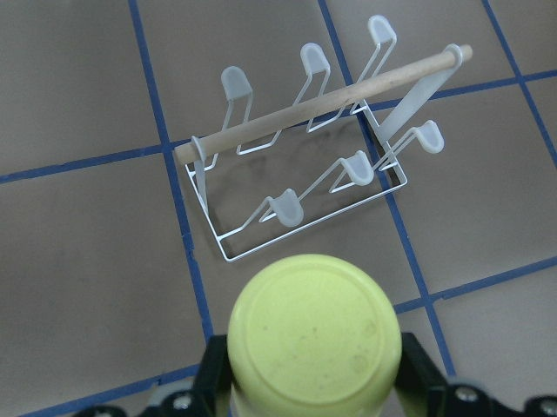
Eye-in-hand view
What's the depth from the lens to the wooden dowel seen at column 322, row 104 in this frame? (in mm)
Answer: 301 millimetres
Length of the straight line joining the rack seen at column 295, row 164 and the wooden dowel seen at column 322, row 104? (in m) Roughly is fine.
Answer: 0.18 metres
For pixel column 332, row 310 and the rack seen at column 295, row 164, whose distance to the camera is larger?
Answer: the rack seen at column 295, row 164
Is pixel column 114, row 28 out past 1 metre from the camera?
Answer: no
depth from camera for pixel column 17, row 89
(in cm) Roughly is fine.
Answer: 46 centimetres
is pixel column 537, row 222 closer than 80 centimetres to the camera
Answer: yes
